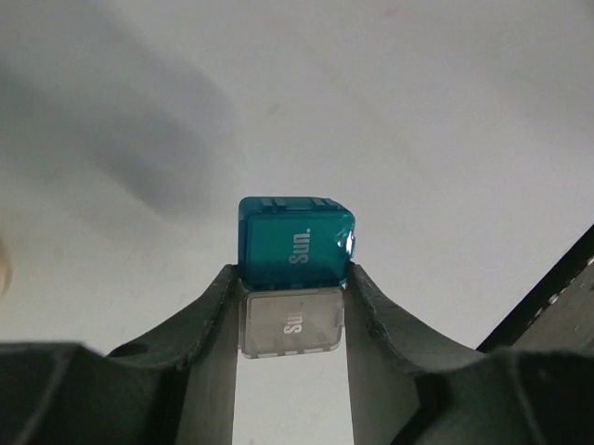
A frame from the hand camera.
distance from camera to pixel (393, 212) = 22 cm
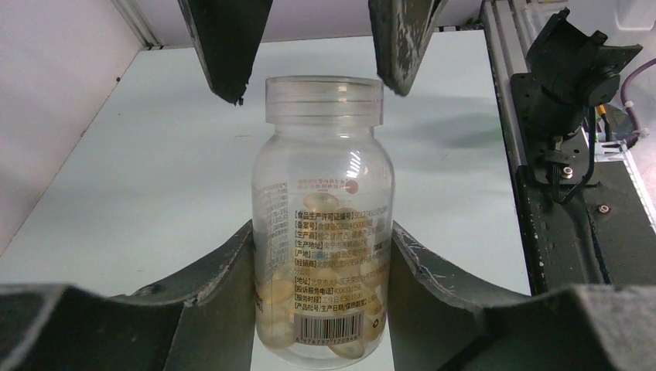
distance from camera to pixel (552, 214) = 38 cm
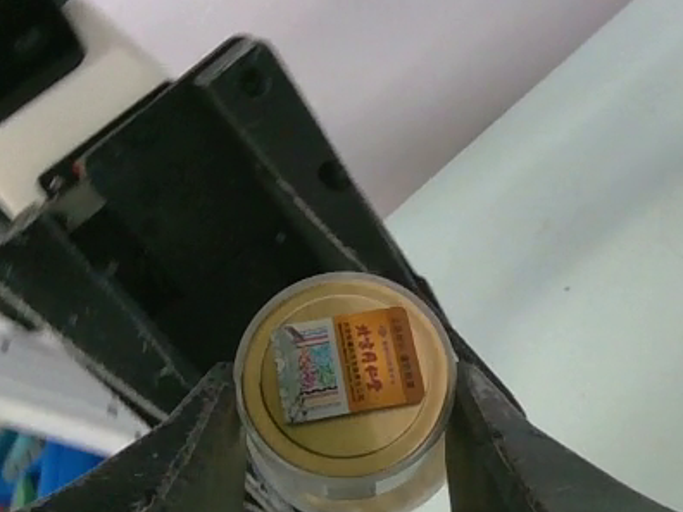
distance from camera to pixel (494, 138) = 76 cm
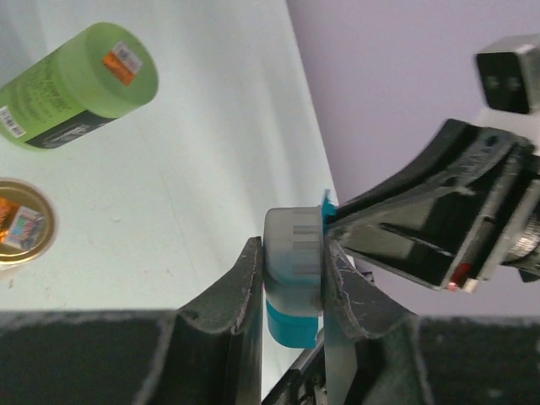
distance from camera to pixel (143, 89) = 23 cm
